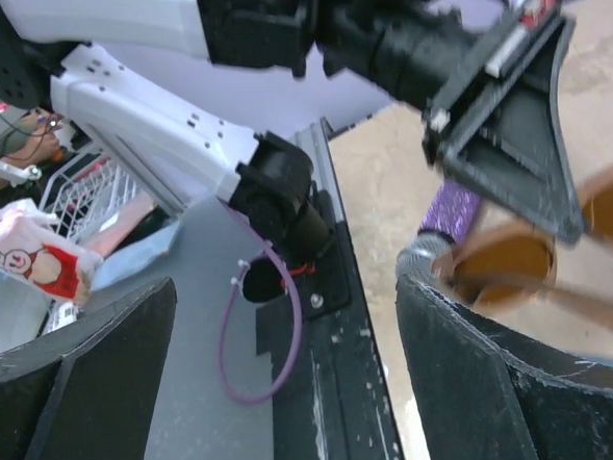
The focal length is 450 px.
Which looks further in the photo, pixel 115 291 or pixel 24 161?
pixel 24 161

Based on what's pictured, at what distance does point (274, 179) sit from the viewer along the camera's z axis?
0.44 meters

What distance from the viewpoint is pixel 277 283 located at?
54.0 centimetres

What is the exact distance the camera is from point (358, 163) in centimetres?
63.1

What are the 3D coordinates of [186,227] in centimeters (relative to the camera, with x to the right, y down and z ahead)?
(-20.4, -0.4, 76.0)

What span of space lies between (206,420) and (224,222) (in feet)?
1.07

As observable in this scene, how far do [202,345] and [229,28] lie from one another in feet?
1.21

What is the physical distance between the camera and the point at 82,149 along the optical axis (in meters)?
1.40

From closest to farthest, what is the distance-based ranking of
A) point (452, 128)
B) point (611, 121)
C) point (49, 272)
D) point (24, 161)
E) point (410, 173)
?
point (452, 128) → point (611, 121) → point (410, 173) → point (49, 272) → point (24, 161)

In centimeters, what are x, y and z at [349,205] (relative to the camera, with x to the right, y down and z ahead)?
(5.4, -3.1, 58.0)

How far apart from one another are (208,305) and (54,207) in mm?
890

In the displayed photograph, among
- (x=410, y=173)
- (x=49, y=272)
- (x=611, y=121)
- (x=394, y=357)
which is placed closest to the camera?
(x=394, y=357)

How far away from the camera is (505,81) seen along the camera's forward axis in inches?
9.89

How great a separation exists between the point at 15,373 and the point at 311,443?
0.35 meters

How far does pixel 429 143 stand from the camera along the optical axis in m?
0.26

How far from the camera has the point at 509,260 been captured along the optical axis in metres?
0.25

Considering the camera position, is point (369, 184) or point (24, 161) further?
point (24, 161)

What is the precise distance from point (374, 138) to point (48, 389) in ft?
2.02

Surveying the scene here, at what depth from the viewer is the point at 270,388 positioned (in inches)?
17.40

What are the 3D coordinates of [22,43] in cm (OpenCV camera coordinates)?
(-24.2, -15.9, 37.0)

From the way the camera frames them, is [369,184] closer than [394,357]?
No

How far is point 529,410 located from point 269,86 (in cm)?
70.1

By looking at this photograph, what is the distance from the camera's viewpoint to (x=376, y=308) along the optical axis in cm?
45.0
